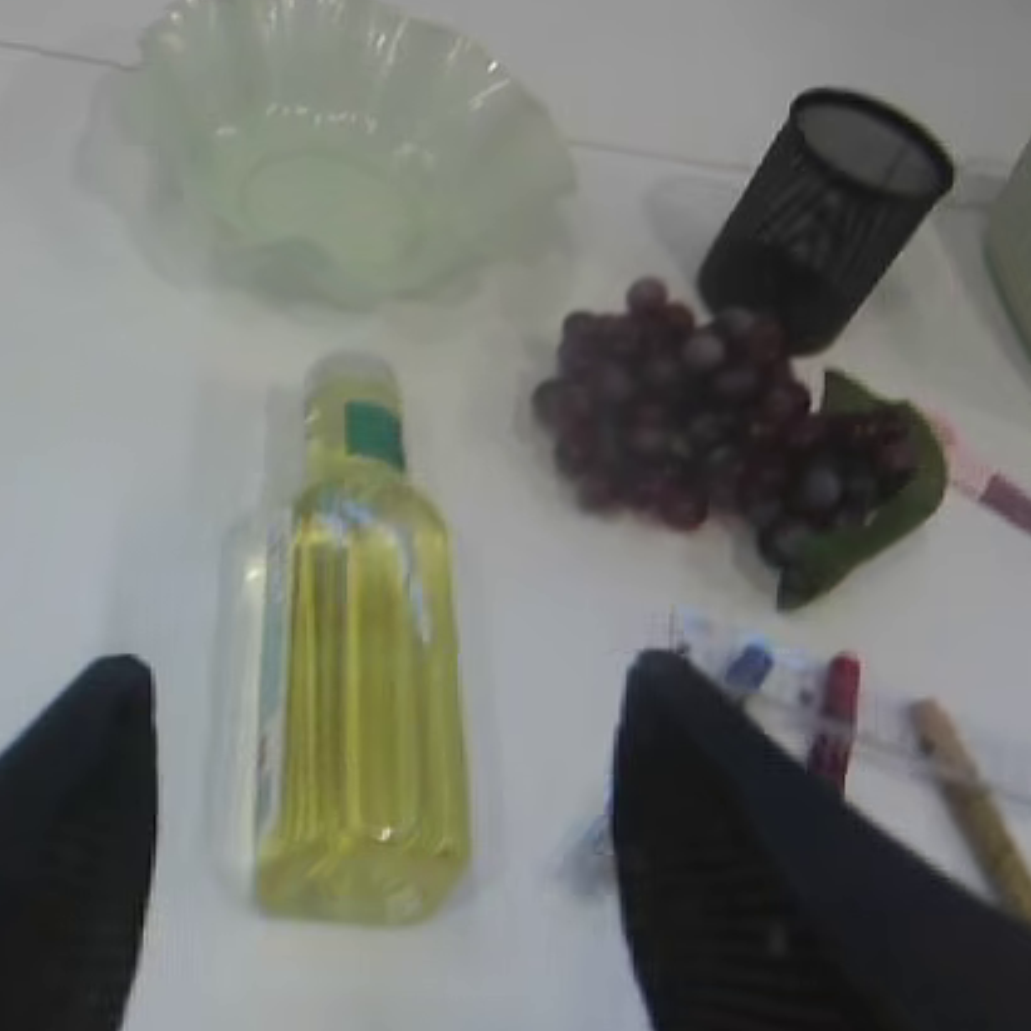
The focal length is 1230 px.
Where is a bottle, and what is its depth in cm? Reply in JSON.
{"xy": [358, 753], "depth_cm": 36.3}
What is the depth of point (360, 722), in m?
0.371
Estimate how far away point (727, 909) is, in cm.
8.8
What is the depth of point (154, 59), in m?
0.583
